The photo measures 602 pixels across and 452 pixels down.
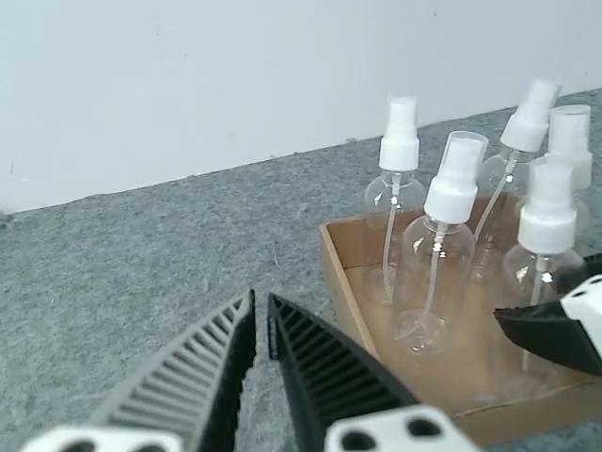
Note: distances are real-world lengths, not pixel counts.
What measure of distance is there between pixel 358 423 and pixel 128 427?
1.65 inches

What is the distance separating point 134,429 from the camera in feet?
0.254

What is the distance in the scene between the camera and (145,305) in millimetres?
403

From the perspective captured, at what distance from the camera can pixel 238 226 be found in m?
0.483

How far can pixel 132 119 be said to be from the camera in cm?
53.9

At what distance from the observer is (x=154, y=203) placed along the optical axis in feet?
1.742

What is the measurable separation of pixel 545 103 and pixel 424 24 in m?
0.297

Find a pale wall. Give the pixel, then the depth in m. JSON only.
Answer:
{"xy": [236, 76], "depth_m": 0.511}

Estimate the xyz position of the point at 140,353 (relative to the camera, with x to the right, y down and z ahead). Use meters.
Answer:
(-0.135, 0.104, 0.361)

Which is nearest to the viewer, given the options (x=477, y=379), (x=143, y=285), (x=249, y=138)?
(x=477, y=379)

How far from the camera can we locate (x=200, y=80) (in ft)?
1.670

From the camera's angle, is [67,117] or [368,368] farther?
[67,117]

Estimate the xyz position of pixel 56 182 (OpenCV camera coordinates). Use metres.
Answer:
(-0.328, -0.066, 0.575)

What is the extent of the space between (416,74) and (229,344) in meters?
0.523

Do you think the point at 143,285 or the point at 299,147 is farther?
the point at 299,147

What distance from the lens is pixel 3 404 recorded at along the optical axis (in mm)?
334

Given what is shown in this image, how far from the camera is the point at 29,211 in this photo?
0.554 metres

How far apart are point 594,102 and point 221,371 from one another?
59.8 cm
